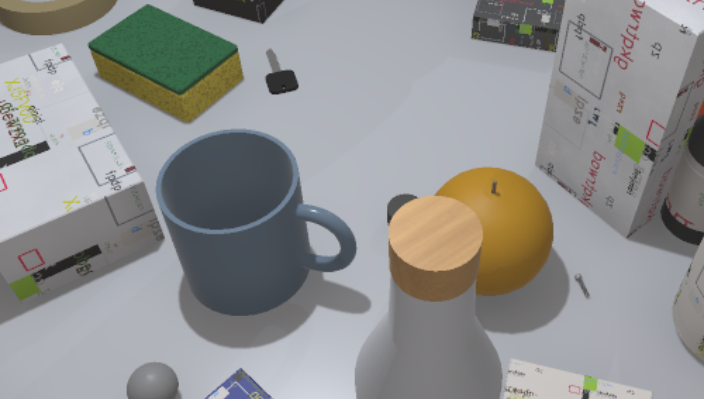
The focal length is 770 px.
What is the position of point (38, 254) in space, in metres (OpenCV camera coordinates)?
(-0.190, 0.033, 0.491)

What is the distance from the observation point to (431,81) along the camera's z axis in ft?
2.077

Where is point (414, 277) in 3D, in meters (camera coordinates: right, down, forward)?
(0.020, 0.024, 0.238)

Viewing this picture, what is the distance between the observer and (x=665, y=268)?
1.642ft

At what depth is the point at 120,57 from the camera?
614mm

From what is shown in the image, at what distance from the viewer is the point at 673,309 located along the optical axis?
0.469m

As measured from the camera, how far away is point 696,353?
451 millimetres

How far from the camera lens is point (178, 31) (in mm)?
632

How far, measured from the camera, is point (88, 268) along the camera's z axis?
521mm

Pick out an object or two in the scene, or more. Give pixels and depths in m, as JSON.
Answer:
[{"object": "ball", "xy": [152, 387], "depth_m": 0.441}, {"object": "key", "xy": [279, 76], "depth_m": 0.640}]

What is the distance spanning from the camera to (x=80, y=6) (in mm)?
685
